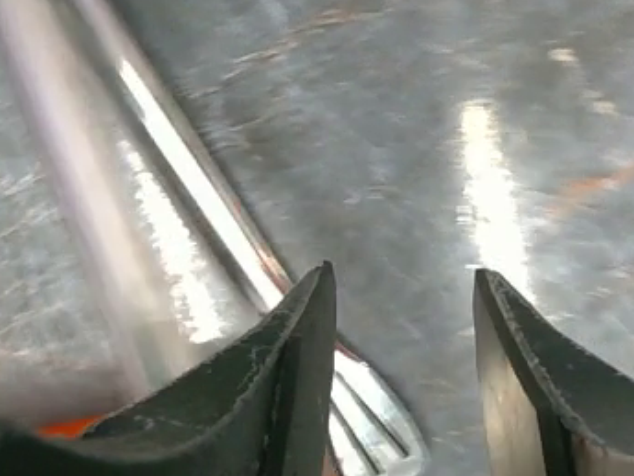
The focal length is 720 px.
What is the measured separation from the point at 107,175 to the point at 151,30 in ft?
0.182

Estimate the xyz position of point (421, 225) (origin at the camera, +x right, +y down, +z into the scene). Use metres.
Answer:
(0.039, -0.005, 0.264)

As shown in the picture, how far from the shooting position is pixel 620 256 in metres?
0.259

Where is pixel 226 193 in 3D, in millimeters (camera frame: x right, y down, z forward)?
(-32, -16, 268)

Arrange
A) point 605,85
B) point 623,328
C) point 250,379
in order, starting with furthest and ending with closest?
point 623,328
point 605,85
point 250,379

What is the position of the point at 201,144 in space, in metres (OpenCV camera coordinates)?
(-0.040, -0.034, 0.261)

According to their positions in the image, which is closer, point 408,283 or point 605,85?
point 605,85

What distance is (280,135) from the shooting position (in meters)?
0.261

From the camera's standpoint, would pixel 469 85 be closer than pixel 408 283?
Yes

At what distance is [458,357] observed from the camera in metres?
0.277

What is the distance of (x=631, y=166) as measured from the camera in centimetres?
24.9

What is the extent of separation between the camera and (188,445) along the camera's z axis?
0.066 m

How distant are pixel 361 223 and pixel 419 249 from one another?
24mm

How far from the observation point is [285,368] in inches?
3.94

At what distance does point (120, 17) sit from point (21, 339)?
0.130 m

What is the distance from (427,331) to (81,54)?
16.0 cm

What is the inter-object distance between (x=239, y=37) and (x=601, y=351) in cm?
17.9

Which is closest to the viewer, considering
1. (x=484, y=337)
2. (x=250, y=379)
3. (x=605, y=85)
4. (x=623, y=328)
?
(x=250, y=379)

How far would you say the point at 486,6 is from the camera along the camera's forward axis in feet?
0.786

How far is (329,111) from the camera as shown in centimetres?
25.6

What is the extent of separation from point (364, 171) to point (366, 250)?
3.0 cm

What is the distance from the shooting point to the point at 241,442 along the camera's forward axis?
0.249ft

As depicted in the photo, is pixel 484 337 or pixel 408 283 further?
pixel 408 283
